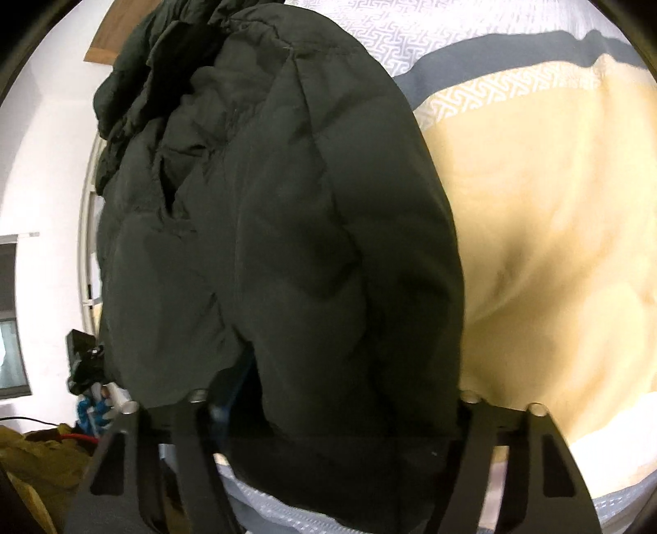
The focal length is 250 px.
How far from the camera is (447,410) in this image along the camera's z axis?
0.063 metres

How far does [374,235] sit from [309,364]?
4.3 centimetres

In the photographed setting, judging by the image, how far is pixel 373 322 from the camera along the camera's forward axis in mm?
77

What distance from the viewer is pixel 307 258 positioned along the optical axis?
0.076m

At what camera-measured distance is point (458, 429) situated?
61 mm

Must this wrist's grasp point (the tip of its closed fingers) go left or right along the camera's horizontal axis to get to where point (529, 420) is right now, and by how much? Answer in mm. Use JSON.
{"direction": "right", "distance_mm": 67}

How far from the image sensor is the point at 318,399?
0.232ft

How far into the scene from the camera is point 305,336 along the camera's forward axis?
7.3 cm

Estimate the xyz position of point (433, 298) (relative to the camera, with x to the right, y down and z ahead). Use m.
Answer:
(0.030, 0.006, 0.072)

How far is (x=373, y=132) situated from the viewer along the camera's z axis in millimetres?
72

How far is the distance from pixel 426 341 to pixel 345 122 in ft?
0.251

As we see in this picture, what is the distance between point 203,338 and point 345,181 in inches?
4.82

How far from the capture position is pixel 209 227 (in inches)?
5.02

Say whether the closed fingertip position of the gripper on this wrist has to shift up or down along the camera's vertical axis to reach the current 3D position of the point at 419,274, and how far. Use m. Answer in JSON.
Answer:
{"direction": "up", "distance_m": 0.037}

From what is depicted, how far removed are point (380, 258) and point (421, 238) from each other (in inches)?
0.54

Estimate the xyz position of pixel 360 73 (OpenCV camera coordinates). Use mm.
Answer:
(10, -80, 75)

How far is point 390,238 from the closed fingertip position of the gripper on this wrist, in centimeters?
7.5

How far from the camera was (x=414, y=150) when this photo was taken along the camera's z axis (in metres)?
0.071

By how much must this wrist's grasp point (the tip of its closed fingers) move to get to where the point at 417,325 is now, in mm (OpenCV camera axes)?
(24, -22, -58)

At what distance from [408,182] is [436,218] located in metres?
0.014

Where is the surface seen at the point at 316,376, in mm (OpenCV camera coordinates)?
(-5, 30, 72)

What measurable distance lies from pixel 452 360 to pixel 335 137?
8.2 cm
